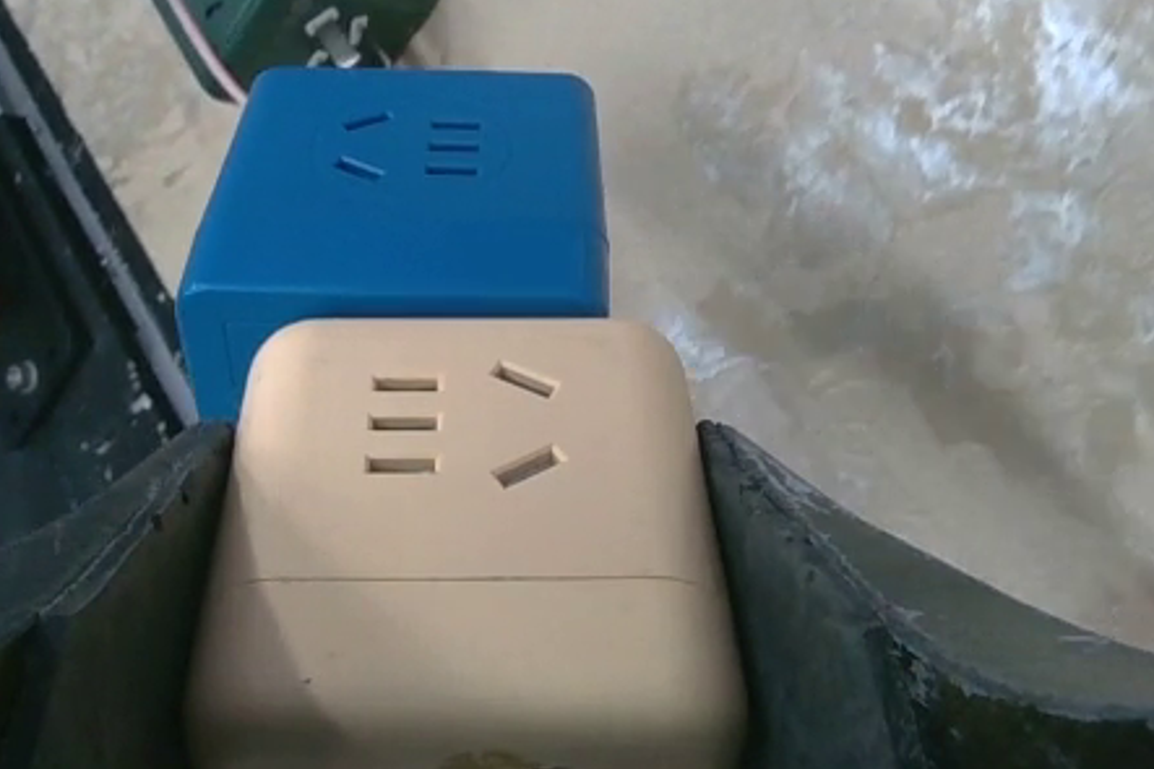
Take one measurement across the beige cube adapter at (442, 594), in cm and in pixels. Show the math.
Physical size ≈ 5.1 cm
Edges: (209, 594), (725, 594)
Size in pixels = 725 - 209 = 516 px
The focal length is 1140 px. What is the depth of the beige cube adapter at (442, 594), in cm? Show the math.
Depth = focal length * physical size / size in pixels = 1140 * 5.1 / 516 = 11.3 cm
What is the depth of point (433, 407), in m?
0.126
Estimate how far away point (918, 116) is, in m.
0.239
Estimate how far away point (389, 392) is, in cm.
12.9
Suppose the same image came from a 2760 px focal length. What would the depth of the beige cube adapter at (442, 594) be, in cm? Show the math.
Depth = focal length * physical size / size in pixels = 2760 * 5.1 / 516 = 27.3 cm
